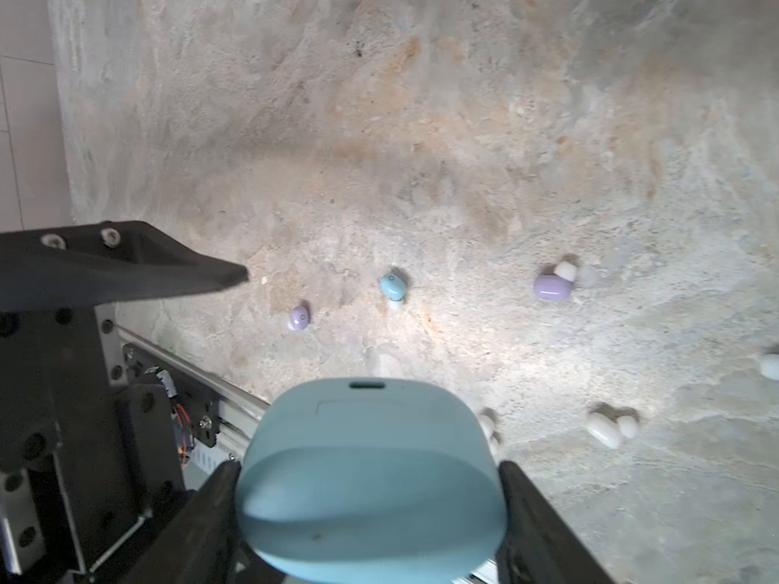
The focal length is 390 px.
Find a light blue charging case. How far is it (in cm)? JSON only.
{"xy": [370, 489], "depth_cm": 7.9}
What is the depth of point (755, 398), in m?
0.21
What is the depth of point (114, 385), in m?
0.16
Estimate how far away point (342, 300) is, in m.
0.35
